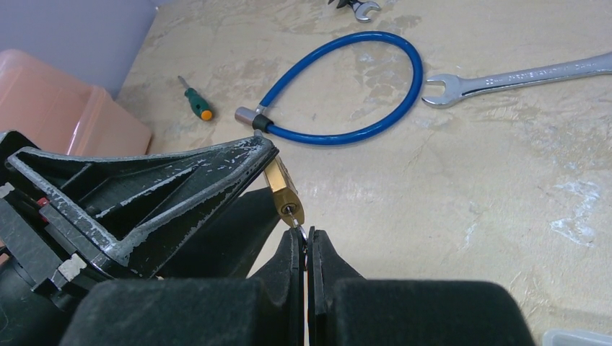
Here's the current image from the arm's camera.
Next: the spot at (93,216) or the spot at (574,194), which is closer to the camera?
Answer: Pretty sure it's the spot at (93,216).
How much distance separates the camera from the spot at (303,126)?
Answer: Estimated at 42.5 centimeters.
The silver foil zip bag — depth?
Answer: There isn't a silver foil zip bag in this view.
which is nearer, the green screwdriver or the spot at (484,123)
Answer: That would be the spot at (484,123).
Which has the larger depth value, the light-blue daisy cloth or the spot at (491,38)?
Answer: I'd need a view that shows the light-blue daisy cloth, and this one doesn't.
